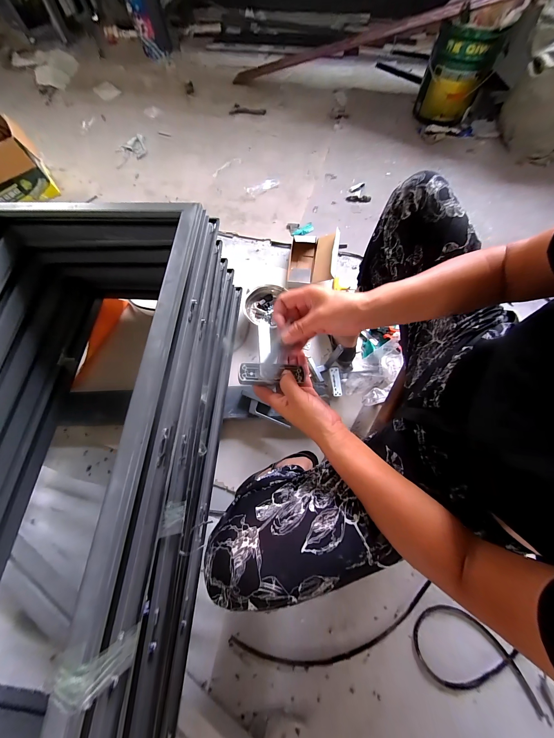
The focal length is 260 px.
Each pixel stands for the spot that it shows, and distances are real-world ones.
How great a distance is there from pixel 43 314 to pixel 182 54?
2.23 meters

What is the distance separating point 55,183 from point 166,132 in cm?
65.2

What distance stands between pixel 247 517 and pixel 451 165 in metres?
1.68

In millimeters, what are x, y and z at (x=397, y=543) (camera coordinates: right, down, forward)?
(147, 213, 314)

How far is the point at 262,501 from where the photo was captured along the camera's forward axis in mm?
342

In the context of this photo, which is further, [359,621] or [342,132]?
[342,132]

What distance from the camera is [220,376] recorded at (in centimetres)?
81.4

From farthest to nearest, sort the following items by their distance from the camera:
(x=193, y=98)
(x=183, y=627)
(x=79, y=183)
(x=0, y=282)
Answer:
1. (x=193, y=98)
2. (x=79, y=183)
3. (x=0, y=282)
4. (x=183, y=627)

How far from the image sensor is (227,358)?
85.0cm

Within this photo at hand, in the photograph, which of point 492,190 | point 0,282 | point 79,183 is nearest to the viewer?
point 0,282

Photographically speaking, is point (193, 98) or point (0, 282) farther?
point (193, 98)

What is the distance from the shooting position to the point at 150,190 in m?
1.28

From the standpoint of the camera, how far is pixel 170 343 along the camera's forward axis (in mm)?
462

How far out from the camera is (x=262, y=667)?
24.59 inches

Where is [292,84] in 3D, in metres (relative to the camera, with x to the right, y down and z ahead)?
(0.092, -1.713, 1.548)

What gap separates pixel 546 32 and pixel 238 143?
1.28 meters

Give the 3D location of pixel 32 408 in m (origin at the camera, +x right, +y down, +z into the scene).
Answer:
(-0.700, 0.113, 0.737)

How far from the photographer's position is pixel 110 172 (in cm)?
132.4

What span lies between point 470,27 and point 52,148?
2045 millimetres

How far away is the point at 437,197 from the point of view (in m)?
0.48

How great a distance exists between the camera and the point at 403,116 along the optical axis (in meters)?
1.43

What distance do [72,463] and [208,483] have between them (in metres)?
0.46

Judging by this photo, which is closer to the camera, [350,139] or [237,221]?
[237,221]
